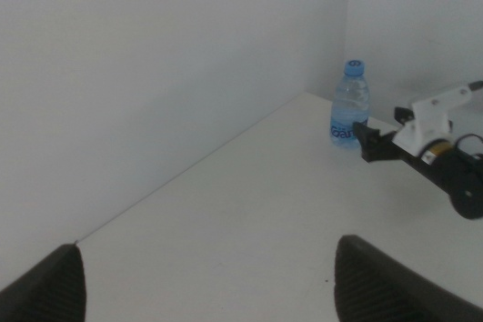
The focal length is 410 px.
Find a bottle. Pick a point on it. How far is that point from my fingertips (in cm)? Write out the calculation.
Where the fingertips would meet: at (214, 264), depth ≈ 11.9 cm
Bottle: at (350, 103), depth ≈ 71.4 cm
Ahead = object depth − fingertip depth = 71.4 − 11.9 = 59.5 cm
Right of the fingertips ≈ 25.4 cm
Down from the fingertips ≈ -13.7 cm
Total distance = √(ahead² + right² + down²) = √(59.5² + 25.4² + (-13.7)²) = 66.1 cm
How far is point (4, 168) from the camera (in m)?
0.56
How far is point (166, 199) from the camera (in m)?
0.74
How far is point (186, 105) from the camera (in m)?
0.72
